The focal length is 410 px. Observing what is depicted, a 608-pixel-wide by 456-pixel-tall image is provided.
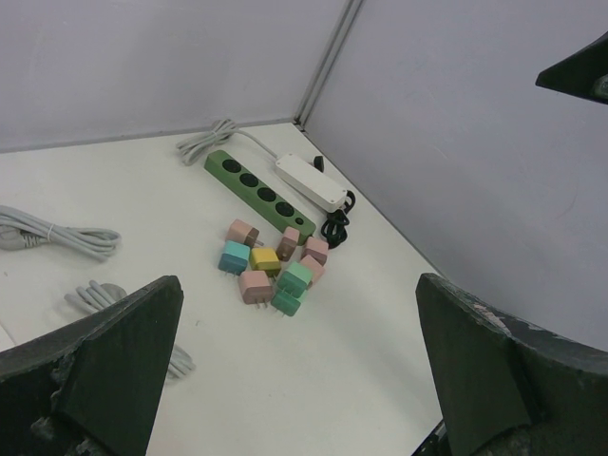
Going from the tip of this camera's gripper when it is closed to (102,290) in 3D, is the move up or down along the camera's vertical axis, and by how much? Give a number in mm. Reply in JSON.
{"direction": "down", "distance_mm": 57}

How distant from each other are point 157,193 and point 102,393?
0.65 meters

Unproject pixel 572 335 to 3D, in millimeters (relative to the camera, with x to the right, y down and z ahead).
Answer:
(519, 209, 786)

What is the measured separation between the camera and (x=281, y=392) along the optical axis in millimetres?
542

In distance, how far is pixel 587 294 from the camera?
2.457 feet

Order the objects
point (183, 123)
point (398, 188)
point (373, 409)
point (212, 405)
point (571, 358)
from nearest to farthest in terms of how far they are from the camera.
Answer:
1. point (571, 358)
2. point (212, 405)
3. point (373, 409)
4. point (183, 123)
5. point (398, 188)

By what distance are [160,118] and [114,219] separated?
274 mm

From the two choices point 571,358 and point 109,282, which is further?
point 109,282

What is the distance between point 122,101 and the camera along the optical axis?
0.72m

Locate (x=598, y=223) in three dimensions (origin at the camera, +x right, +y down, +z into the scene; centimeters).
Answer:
(51.2, -0.7, 70.8)

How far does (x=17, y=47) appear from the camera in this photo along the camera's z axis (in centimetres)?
55.6

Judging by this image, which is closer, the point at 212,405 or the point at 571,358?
the point at 571,358

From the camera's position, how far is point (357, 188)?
104.3 cm

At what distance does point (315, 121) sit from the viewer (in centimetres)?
108.4

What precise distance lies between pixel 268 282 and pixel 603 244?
1.928 feet

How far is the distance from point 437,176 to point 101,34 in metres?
0.68

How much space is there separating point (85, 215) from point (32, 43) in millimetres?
246

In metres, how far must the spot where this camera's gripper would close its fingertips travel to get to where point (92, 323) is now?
0.07

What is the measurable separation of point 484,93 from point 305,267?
1.600ft

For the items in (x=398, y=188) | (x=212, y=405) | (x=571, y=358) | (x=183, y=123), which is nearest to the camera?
(x=571, y=358)

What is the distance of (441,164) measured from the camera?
877 millimetres

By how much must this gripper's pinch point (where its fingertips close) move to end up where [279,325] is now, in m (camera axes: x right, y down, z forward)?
(-0.034, 0.127, 0.465)

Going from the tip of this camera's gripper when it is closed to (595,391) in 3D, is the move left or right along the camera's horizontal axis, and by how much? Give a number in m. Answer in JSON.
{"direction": "right", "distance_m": 0.044}

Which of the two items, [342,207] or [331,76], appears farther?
[331,76]

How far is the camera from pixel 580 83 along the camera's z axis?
1.275ft

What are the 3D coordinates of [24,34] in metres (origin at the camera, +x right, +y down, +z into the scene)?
(-0.378, -0.261, 0.549)

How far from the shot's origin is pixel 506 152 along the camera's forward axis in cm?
78.1
